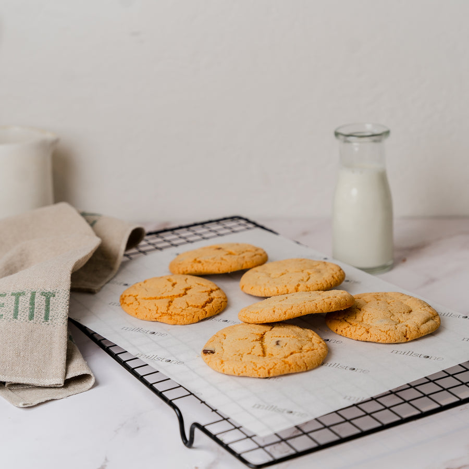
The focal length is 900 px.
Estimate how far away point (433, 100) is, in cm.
99.0
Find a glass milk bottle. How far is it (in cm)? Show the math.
Location: (362, 199)
Opposite edges: (360, 123), (365, 270)
Size in the image = √((365 - 360)² + (270 - 123)²) = 147 px
Physical size ≈ 13.7 cm
Depth = focal length × physical size / size in the image = 900 × 13.7 / 147 = 83.9 cm
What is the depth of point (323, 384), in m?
0.627
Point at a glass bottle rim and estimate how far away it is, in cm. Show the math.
Location: (361, 132)
Opposite edges: (334, 133), (390, 131)
Size in the image = √((390 - 334)² + (133 - 131)²) = 56 px
Physical size ≈ 5.2 cm
Depth = focal length × physical size / size in the image = 900 × 5.2 / 56 = 83.6 cm
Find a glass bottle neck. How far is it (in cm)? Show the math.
Location: (362, 155)
Opposite edges: (339, 152), (384, 156)
Size in the image = √((384 - 339)² + (156 - 152)²) = 45 px
Physical size ≈ 4.3 cm
Depth = focal length × physical size / size in the image = 900 × 4.3 / 45 = 86.0 cm
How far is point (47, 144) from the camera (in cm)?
93.7
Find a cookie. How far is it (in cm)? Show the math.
Location: (263, 350)
Opposite edges: (202, 351), (326, 348)
Size in the image = √((326 - 202)² + (351 - 348)²) = 124 px
Physical size ≈ 9.0 cm
Depth = focal length × physical size / size in the image = 900 × 9.0 / 124 = 65.3 cm
